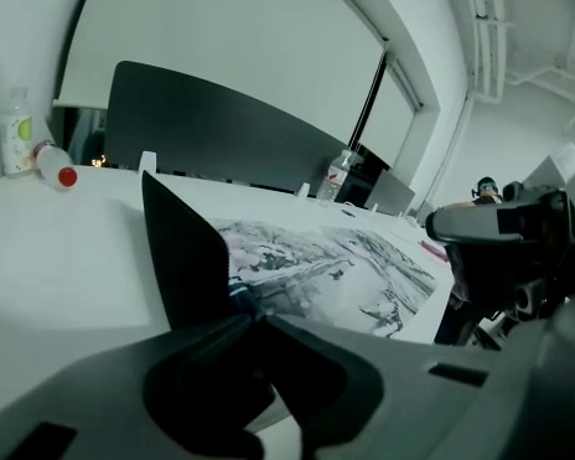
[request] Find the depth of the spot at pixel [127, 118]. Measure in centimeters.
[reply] 27.8
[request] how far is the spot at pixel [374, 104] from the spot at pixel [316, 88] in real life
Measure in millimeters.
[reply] 604
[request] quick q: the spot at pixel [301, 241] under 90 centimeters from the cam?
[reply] yes
